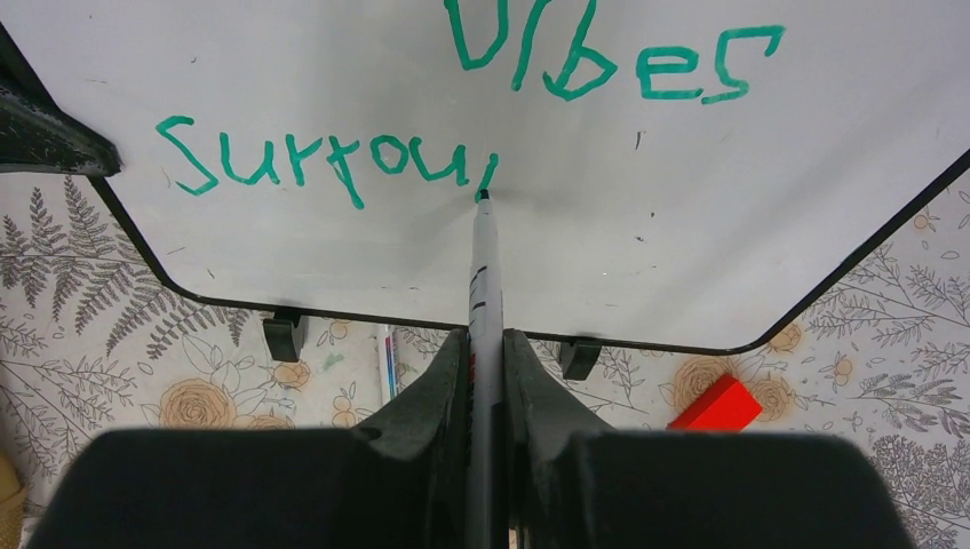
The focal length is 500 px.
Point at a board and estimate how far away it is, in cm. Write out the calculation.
Pixel: (709, 217)
Edge pixels: (119, 174), (940, 174)
Span in the image = 940 - 119 = 821 px
True span: about 28.4 cm
Distance from the camera = focal length * true span / span in the image = 500 * 28.4 / 821 = 17.3 cm
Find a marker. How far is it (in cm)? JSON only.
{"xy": [484, 263], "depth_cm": 15.0}
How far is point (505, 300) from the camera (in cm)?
23.0
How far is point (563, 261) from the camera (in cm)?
20.5
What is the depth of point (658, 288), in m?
0.216
